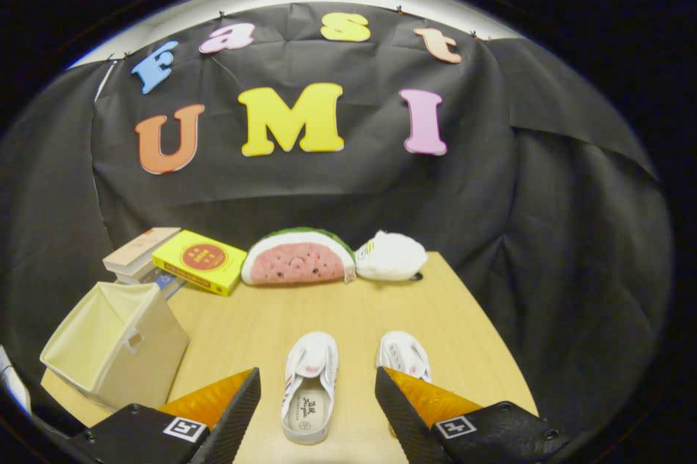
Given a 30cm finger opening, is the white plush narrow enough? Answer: yes
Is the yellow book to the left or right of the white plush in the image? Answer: left
